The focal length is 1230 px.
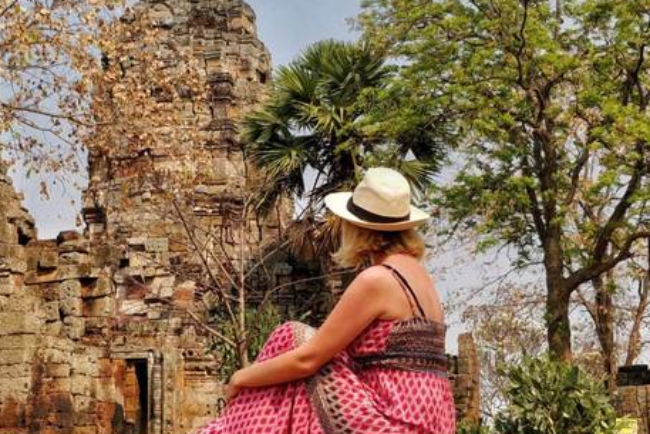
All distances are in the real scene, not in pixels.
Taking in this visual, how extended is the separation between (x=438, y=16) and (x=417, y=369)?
18561mm

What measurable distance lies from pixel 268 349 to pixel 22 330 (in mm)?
13002

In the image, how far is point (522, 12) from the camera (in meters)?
21.4

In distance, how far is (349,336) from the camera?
3.80 m

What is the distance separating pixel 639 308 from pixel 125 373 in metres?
13.1

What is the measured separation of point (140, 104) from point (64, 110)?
1.79 meters

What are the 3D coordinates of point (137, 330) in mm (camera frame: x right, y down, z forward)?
(-4429, 2684, 28806)

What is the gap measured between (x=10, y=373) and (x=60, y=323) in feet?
3.44

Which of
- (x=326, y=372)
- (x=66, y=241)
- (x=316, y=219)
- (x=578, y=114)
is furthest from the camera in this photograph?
(x=316, y=219)

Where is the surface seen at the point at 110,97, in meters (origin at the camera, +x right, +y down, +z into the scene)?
(-2.51, -1.40, 14.26)

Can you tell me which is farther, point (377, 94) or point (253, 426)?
point (377, 94)

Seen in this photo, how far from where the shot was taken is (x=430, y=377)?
389 centimetres

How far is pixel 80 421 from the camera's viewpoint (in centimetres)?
1681

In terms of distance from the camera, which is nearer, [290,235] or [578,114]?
[578,114]

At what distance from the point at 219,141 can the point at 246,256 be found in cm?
310

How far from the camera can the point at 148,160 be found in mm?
19560

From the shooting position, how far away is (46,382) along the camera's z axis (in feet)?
54.1

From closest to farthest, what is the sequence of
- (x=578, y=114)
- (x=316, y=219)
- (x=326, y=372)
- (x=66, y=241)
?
(x=326, y=372) → (x=66, y=241) → (x=578, y=114) → (x=316, y=219)

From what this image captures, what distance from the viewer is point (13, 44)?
36.9 feet

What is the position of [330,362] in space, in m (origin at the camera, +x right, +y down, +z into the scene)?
(0.02, 0.45, 3.83)

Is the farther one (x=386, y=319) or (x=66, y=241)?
(x=66, y=241)

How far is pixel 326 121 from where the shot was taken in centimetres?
2554

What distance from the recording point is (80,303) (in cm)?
1756
